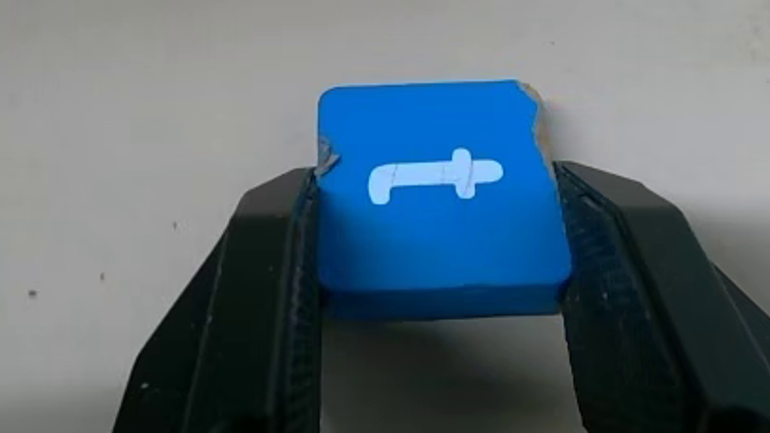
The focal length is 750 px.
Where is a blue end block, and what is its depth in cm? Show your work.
Pixel: (441, 208)
Opposite edges: (439, 83), (446, 316)
Span in pixels = sqrt((446 - 439)^2 + (316 - 83)^2) = 233 px
True span: about 3.1 cm
Distance = focal length * true span / span in pixels = 750 * 3.1 / 233 = 10.0 cm
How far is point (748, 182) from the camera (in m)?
0.10
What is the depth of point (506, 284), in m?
0.09
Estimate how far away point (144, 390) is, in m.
0.06
